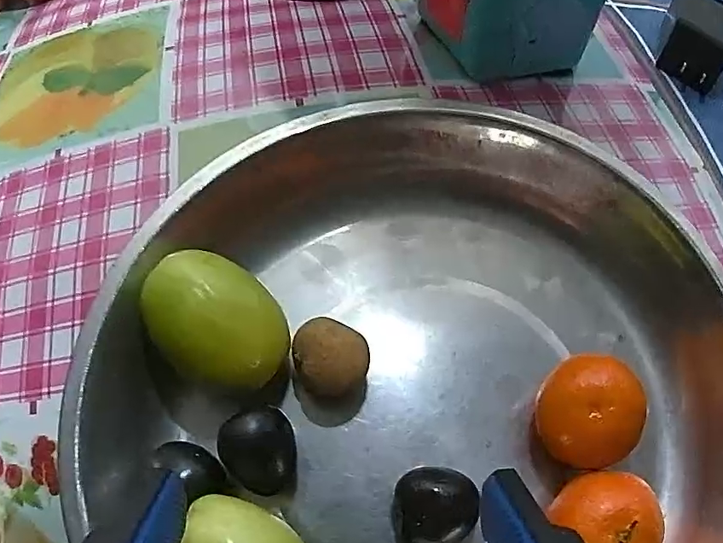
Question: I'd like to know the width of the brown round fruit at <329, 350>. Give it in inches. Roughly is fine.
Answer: Around 1 in.

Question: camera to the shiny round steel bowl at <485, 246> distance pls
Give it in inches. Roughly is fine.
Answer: Around 8 in.

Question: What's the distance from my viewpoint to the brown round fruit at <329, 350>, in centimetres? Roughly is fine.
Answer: Around 16 cm.

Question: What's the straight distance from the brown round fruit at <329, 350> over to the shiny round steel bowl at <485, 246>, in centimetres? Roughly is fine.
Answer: Around 8 cm.

